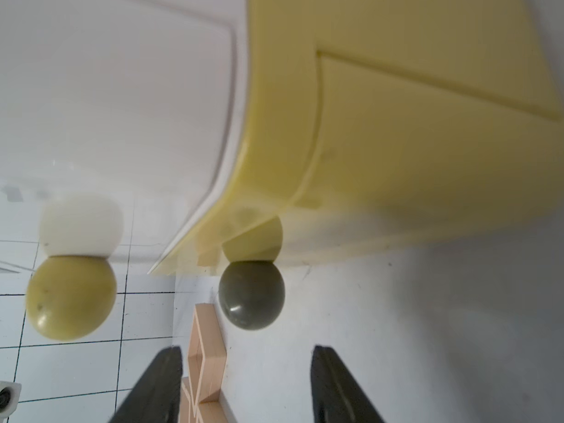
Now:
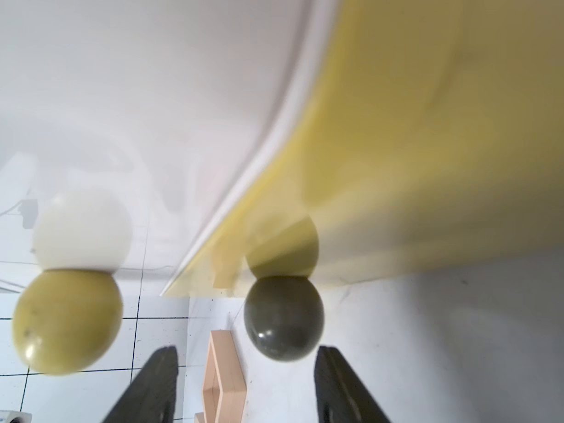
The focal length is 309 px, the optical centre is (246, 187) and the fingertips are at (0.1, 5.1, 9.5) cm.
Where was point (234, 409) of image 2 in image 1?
[215, 372]
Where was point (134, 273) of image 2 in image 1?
[125, 257]
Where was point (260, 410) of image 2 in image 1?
[237, 372]
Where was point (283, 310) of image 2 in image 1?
[250, 289]
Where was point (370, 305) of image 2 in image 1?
[325, 282]
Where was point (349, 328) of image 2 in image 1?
[309, 301]
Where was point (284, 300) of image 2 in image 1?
[251, 281]
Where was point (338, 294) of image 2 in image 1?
[300, 272]
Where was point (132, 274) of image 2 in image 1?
[123, 258]
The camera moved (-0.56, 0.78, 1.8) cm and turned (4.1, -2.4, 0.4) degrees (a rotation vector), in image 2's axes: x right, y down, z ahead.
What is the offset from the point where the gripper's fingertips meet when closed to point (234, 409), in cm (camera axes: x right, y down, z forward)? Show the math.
Match in image 1: (215, 372)
Lens distortion: small
Without the rotation = (215, 372) rotated by (-4.1, 2.4, -0.4) degrees = (228, 403)
Shift in x = 228 - 234 = -6 px, too small to triangulate
Depth by eye ≈ 24.7 cm
Right of the camera ≈ -0.9 cm
Down from the camera ≈ 16.5 cm
Offset = (right, down, depth) - fingertips = (-0.9, 16.5, 24.7) - (0.1, 5.1, 9.5) = (-1.0, 11.4, 15.2) cm
Between the fingers? no
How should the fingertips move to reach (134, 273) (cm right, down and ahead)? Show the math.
Match in image 1: (125, 257)
Lens distortion: small
Without the rotation = (125, 257) rotated by (-4.1, 2.4, -0.4) degrees = (138, 280)
Shift in y = 280 - 273 = 7 px, too small to triangulate
Depth by eye ≈ 10.2 cm
Right of the camera ≈ -3.7 cm
Down from the camera ≈ 2.6 cm
Offset = (right, down, depth) - fingertips = (-3.7, 2.6, 10.2) - (0.1, 5.1, 9.5) = (-3.8, -2.5, 0.7) cm
Between the fingers? no
